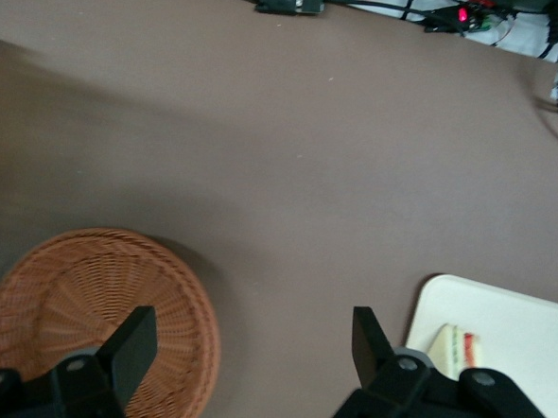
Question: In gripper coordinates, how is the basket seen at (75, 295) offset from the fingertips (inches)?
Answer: Left 10.5 inches, then down 5.3 inches, then forward 12.1 inches

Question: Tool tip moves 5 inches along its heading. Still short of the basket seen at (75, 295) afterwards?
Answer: Yes

